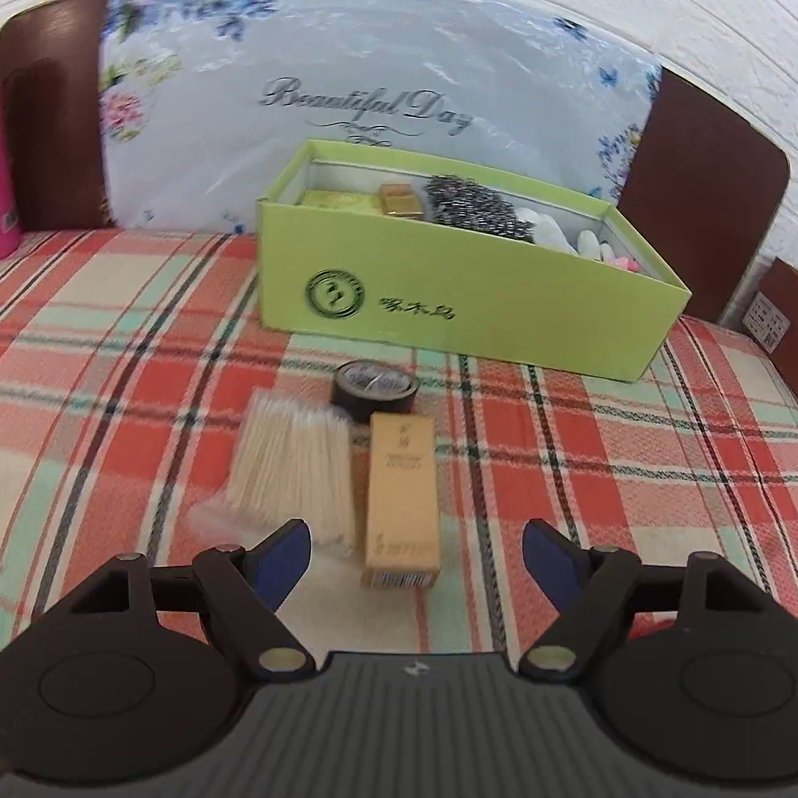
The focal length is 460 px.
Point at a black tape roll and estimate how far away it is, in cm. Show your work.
Location: (365, 386)
Endpoints: (332, 387), (414, 398)
Size in the image = √((414 − 332)² + (398 − 387)²) = 83 px
Real size ≈ 4.3 cm
Distance from the camera = focal length × real size / size in the image = 460 × 4.3 / 83 = 23.8 cm
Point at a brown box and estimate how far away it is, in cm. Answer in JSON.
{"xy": [402, 552], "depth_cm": 17.7}
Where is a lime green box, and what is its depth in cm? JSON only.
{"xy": [337, 272], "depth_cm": 25.2}
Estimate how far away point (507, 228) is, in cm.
27.1
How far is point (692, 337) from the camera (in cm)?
40.2
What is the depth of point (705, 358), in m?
0.38
